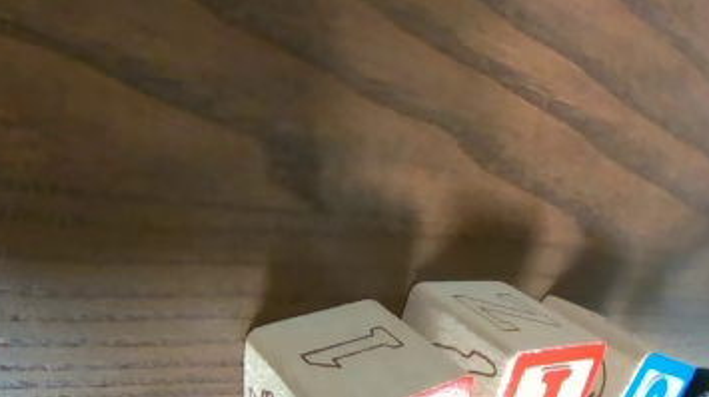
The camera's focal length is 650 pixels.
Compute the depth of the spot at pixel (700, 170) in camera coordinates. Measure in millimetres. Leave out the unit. 194
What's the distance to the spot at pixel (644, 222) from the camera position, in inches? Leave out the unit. 7.3
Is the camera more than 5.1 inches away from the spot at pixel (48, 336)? No
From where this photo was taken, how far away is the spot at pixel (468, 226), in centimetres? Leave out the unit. 14.4
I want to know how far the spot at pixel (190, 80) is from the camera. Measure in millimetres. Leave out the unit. 98
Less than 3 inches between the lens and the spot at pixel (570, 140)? No
